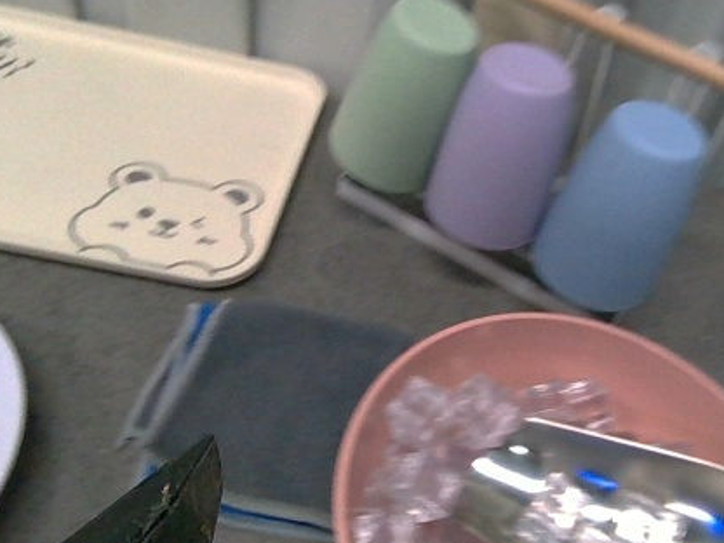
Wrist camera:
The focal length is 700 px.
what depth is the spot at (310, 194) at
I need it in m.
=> 0.533
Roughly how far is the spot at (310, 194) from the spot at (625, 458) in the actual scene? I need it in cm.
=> 32.4
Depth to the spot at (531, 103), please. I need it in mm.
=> 367
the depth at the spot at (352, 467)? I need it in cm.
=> 26.6
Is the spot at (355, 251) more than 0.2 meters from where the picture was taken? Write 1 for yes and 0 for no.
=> 1
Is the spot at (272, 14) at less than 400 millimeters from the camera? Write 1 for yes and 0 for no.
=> 0
